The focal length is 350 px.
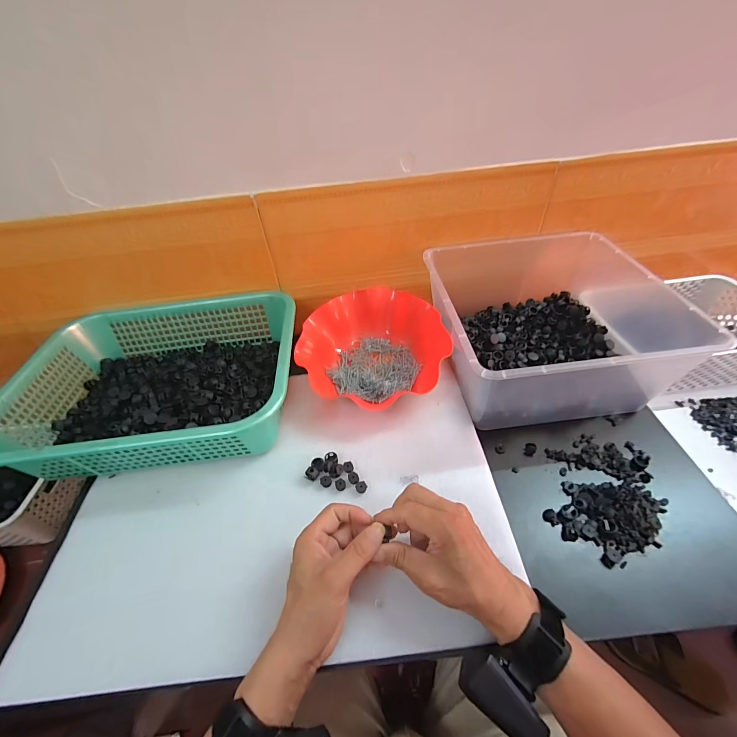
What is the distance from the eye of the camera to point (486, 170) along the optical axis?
20.51 inches

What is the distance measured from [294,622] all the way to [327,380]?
0.311m

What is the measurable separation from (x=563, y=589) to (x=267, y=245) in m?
0.592

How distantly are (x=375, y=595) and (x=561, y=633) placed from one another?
0.541 feet

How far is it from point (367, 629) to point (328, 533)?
0.094 meters

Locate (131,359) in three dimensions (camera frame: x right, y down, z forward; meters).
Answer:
(-0.423, -0.016, 0.620)

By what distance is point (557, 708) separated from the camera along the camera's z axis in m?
0.279

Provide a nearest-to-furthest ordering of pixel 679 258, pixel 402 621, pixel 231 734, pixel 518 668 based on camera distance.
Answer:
pixel 231 734 → pixel 518 668 → pixel 402 621 → pixel 679 258

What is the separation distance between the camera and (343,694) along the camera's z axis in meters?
0.419

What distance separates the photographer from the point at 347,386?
0.524 metres

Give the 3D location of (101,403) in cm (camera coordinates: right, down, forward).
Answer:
(-41.8, 5.5, 54.5)

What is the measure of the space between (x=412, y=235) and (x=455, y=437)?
34.1 centimetres

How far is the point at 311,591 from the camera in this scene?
29.5 cm

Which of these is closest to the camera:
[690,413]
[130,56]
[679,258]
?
[130,56]

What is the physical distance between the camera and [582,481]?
1.396 feet

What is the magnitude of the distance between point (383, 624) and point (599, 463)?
0.325 metres

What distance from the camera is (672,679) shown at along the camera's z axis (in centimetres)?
83.3

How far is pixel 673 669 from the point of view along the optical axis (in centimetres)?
83.9

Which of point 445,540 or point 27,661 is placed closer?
point 445,540

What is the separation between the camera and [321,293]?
24.73 inches

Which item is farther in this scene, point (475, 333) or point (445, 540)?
point (475, 333)

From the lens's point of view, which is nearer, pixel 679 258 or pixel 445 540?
pixel 445 540

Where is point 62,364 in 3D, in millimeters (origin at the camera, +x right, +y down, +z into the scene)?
(-482, -6, 548)
